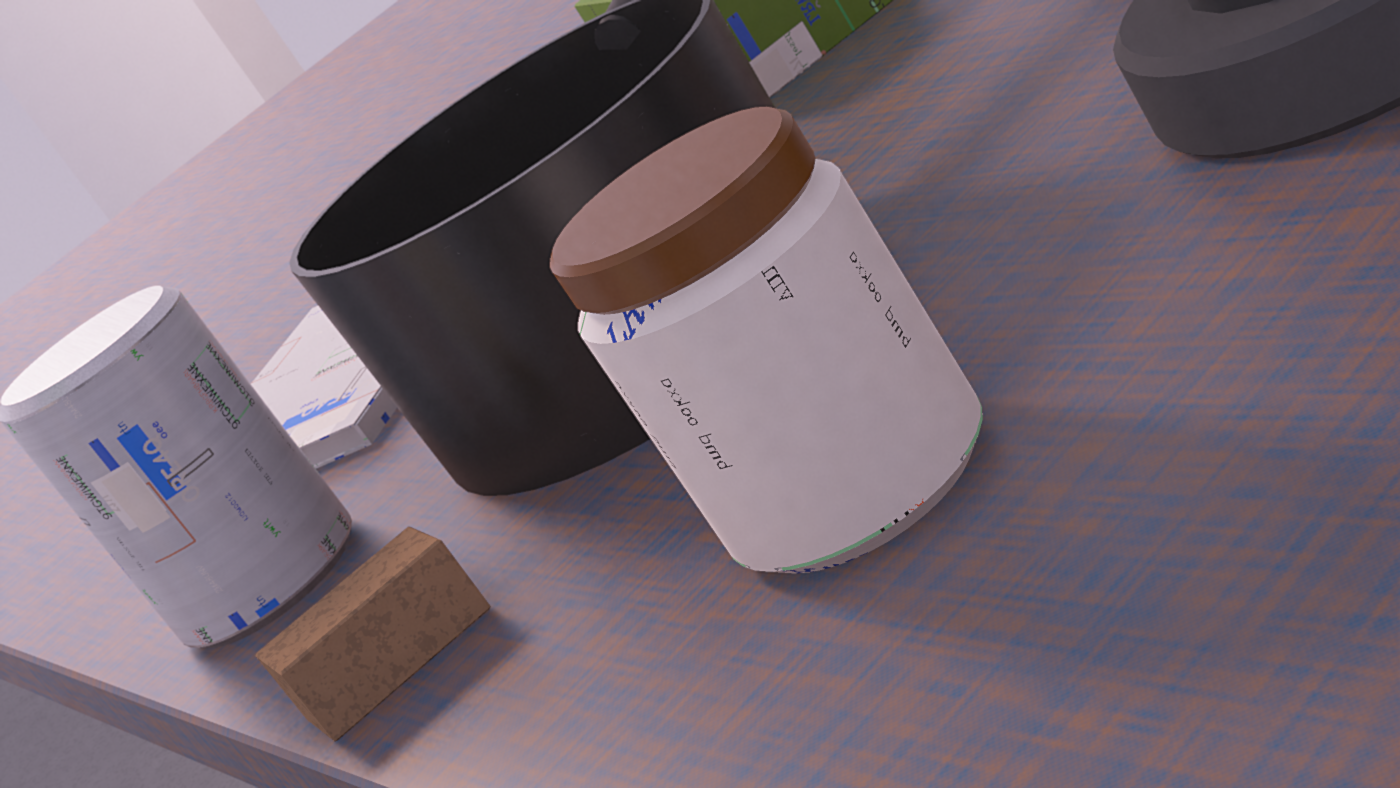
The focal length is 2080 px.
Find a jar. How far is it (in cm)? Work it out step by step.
Position in the image: (769, 344)
Opposite edges: (646, 157), (897, 534)
Size in the image = √((897 − 646)² + (534 − 157)²) = 453 px
Actual size ≈ 11.7 cm
Distance from the camera = focal length × actual size / size in the image = 2080 × 11.7 / 453 = 53.7 cm
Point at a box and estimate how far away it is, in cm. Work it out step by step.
Position in the image: (373, 631)
Opposite edges: (292, 700), (457, 562)
Size in the image = √((457 − 292)² + (700 − 562)²) = 215 px
Actual size ≈ 6.2 cm
Distance from the camera = focal length × actual size / size in the image = 2080 × 6.2 / 215 = 60.0 cm
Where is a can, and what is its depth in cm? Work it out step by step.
Position in the image: (178, 468)
Opposite edges: (71, 332), (284, 611)
Size in the image = √((284 − 71)² + (611 − 332)²) = 351 px
Actual size ≈ 12.3 cm
Distance from the camera = focal length × actual size / size in the image = 2080 × 12.3 / 351 = 72.9 cm
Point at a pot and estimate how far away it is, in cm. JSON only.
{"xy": [485, 269], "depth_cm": 64.0}
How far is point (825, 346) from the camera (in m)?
0.497
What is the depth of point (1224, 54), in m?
0.572
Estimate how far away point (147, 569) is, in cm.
70.9
